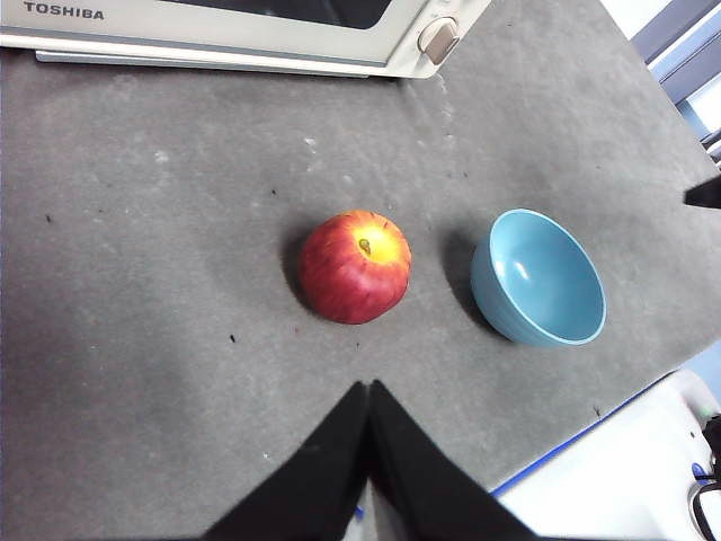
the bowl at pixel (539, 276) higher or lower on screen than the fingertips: Higher.
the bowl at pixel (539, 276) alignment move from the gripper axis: 156 mm right, then 99 mm down.
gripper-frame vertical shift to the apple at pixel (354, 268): 39 mm down.
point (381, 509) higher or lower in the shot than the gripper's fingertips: Lower.
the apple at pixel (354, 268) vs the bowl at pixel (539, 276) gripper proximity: The apple.
